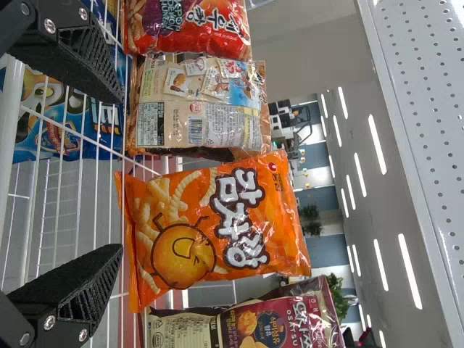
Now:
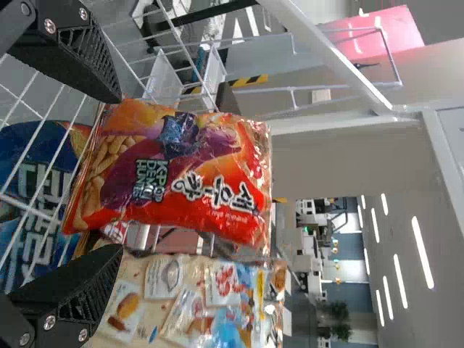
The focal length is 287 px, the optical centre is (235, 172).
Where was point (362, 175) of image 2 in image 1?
[320, 72]
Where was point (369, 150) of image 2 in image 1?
[324, 44]
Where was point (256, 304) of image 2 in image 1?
[250, 78]
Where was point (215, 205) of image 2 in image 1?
[215, 28]
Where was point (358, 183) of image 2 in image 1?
[317, 80]
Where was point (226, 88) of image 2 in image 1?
out of view
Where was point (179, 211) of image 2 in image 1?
[193, 35]
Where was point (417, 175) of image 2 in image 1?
[368, 66]
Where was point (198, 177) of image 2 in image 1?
[201, 10]
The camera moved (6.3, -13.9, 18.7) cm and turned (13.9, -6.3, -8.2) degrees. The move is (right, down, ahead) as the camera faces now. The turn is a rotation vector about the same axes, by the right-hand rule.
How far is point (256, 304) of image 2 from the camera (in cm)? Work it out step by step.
In image 1: (250, 78)
Lens distortion: small
Without the rotation = (250, 78) rotated by (-13.9, 6.3, 8.2) degrees = (289, 155)
Disparity in y = 155 - 304 = -149 px
Pixels from centre = 155 - 172 = -17 px
Depth = (focal length * move down - pixels from centre * move ahead) / disparity = (287 * (-13.9) - (-17) * 18.7) / (-149) = (-3989.3 - (-317.9)) / (-149) = -3671.4 / (-149) = 24.6 cm
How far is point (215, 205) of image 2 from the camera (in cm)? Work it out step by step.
In image 1: (215, 28)
Lens distortion: small
Without the rotation = (215, 28) rotated by (-13.9, 6.3, 8.2) degrees = (261, 108)
Disparity in y = 108 - 205 = -97 px
Pixels from centre = 108 - 172 = -64 px
Depth = (focal length * move down - pixels from centre * move ahead) / disparity = (287 * (-13.9) - (-64) * 18.7) / (-97) = (-3989.3 - (-1196.8)) / (-97) = -2792.5 / (-97) = 28.8 cm
